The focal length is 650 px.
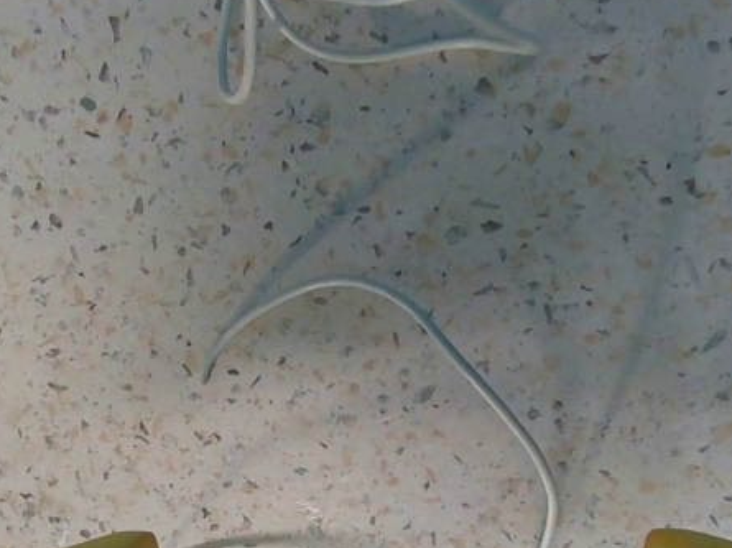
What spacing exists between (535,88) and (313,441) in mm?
78

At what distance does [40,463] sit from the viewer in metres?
0.140

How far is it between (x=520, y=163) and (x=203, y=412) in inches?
3.12

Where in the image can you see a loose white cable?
[495, 402]

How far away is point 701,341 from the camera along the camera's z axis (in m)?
0.112

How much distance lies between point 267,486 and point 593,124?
0.306 ft

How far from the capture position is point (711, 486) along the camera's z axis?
11.3 cm

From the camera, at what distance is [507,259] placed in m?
0.118

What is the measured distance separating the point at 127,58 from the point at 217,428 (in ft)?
0.246

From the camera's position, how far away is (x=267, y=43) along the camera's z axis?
12.4 centimetres

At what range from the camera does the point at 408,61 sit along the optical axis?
4.67 inches

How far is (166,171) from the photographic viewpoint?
129mm

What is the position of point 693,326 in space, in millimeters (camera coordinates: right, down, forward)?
(58, 9, 112)

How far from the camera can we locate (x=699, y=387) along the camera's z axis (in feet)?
0.368

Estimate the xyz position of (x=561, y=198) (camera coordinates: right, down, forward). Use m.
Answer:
(0.035, -0.013, 0.115)
